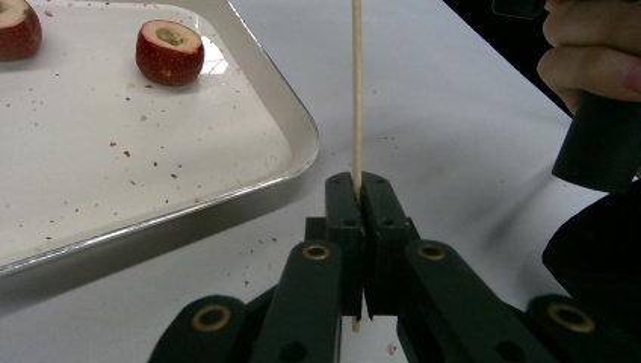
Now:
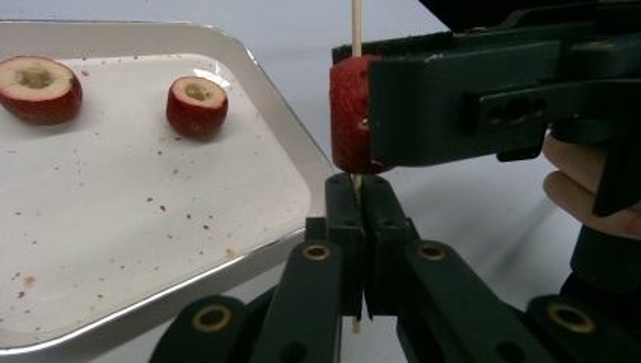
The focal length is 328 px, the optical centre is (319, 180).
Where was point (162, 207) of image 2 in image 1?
[126, 153]
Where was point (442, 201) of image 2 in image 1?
[432, 168]
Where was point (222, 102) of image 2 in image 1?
[198, 47]
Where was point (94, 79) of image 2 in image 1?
[58, 20]
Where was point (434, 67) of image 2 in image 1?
moved
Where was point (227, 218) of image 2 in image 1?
[198, 168]
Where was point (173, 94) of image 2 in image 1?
[142, 35]
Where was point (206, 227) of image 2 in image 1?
[174, 176]
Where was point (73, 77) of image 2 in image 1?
[28, 9]
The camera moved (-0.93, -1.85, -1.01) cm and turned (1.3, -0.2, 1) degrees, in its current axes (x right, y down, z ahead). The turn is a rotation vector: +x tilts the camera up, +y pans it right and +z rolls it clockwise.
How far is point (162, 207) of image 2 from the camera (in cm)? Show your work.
In image 1: (126, 153)
Lens distortion: small
Corrected for the turn = (126, 153) rotated by (-1.3, 0.2, -1) degrees = (127, 164)
Shift in y = 164 − 207 = -43 px
Pixels from centre = 164 − 180 = -16 px
Depth = (focal length × move down − pixels from centre × move ahead) / shift = (328 × (-1.85) − (-16) × (-1.01)) / (-43) = (-606.8 − 16.16) / (-43) = -622.96 / (-43) = 14.5 cm
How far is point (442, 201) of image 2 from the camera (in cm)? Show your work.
In image 1: (432, 168)
Lens distortion: small
Corrected for the turn = (432, 168) rotated by (-1.3, 0.2, -1) degrees = (433, 173)
Shift in y = 173 − 201 = -28 px
Pixels from centre = 173 − 180 = -7 px
Depth = (focal length × move down − pixels from centre × move ahead) / shift = (328 × (-1.85) − (-7) × (-1.01)) / (-28) = (-606.8 − 7.07) / (-28) = -613.87 / (-28) = 21.9 cm
